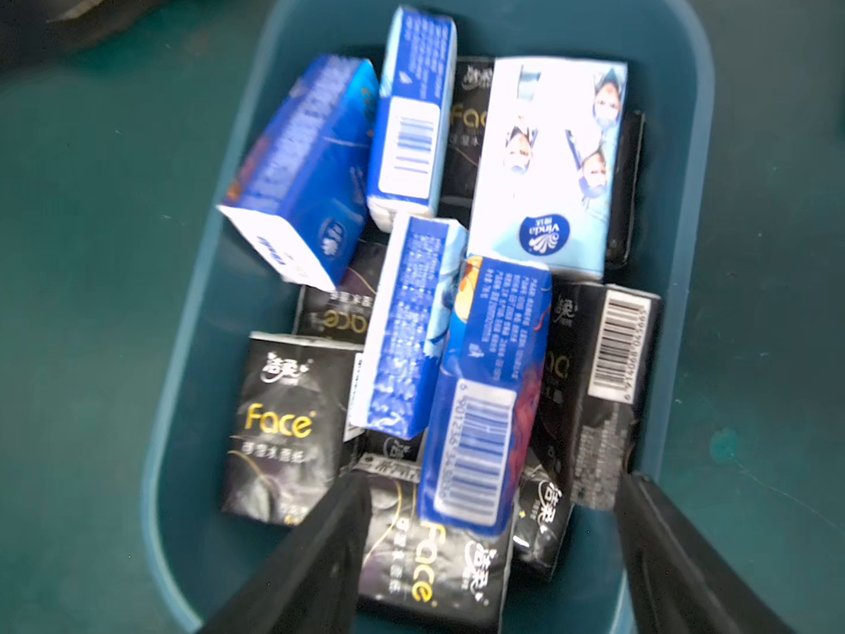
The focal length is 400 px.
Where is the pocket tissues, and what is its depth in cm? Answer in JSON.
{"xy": [548, 160], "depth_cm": 14.8}
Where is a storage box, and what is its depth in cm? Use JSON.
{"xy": [696, 178], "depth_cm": 12.9}
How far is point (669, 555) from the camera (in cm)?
7.4
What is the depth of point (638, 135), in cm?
16.5
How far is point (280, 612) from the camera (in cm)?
6.4
